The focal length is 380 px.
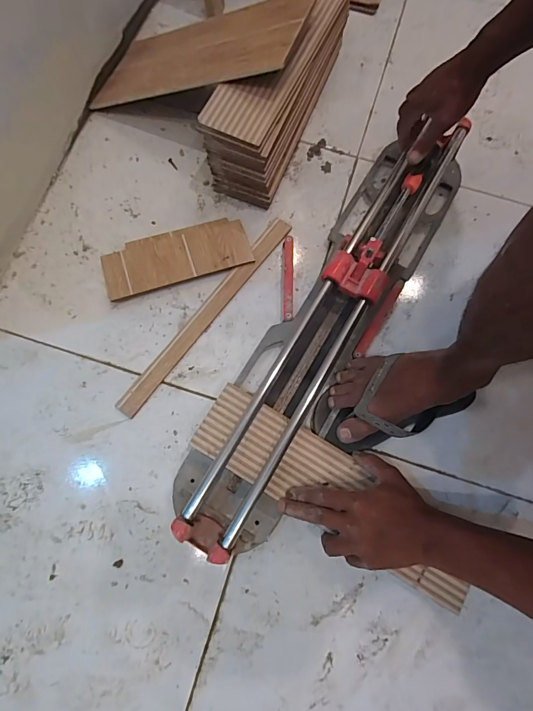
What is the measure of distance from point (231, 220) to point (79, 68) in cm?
36.7

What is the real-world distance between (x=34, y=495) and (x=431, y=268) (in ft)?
2.265

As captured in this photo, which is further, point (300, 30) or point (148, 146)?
point (148, 146)

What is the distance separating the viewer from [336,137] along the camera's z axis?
2.361 ft

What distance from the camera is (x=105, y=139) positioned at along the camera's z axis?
0.692 m

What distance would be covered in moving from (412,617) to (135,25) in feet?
3.557

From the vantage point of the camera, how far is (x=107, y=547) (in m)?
0.507

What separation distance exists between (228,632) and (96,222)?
0.636m

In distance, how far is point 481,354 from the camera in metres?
0.410

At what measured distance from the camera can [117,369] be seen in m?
0.575

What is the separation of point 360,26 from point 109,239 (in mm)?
678

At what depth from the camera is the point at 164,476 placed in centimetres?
53.4

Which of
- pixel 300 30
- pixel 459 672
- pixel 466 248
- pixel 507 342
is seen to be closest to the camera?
pixel 507 342

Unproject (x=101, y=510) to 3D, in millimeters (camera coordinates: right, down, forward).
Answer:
(-223, 209, 519)

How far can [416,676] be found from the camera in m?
0.478

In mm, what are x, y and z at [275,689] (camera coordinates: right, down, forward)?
(11, 409, 471)

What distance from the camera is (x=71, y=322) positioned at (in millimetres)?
594

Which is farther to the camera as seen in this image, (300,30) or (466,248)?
(466,248)

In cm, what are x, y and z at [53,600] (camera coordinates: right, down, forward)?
(-27.0, 31.1, 48.8)

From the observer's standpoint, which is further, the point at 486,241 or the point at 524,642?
the point at 486,241

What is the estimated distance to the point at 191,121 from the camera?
27.73 inches

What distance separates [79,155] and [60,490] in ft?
1.849

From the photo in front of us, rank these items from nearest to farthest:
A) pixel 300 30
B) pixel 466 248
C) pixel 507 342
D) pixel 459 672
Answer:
pixel 507 342 → pixel 459 672 → pixel 300 30 → pixel 466 248
